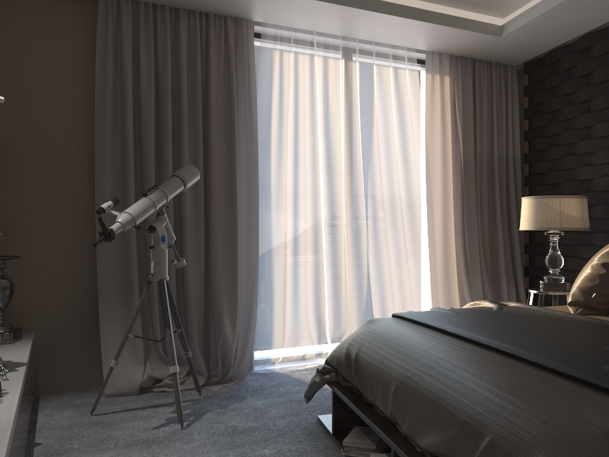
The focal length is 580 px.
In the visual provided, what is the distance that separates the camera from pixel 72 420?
327 centimetres

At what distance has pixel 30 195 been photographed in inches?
149

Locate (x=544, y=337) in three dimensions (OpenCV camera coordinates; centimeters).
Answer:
(84, 39, 198)

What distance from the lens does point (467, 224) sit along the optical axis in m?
4.87

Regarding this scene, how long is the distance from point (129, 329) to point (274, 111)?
1.87 m

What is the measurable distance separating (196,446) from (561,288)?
2.49 metres

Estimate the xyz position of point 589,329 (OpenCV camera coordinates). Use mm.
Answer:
(1062, 380, 2085)

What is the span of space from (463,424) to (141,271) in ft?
9.06

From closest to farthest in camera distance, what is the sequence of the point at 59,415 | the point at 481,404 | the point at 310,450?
the point at 481,404, the point at 310,450, the point at 59,415

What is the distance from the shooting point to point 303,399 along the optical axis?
11.6 ft

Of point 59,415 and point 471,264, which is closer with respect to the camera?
point 59,415

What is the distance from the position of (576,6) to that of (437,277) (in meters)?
2.29

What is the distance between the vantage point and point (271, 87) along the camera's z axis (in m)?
4.28

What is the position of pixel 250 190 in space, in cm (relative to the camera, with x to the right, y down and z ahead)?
(-37, -26, 414)

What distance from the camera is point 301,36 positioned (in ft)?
14.3

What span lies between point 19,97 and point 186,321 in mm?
1700

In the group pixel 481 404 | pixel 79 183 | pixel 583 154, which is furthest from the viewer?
pixel 583 154

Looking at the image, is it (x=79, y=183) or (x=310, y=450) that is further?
(x=79, y=183)

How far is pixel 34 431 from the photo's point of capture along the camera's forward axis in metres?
3.12

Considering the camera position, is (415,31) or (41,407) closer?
(41,407)

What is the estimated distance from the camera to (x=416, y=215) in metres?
4.74

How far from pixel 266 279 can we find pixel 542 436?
302 cm

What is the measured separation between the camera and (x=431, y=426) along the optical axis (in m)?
1.83
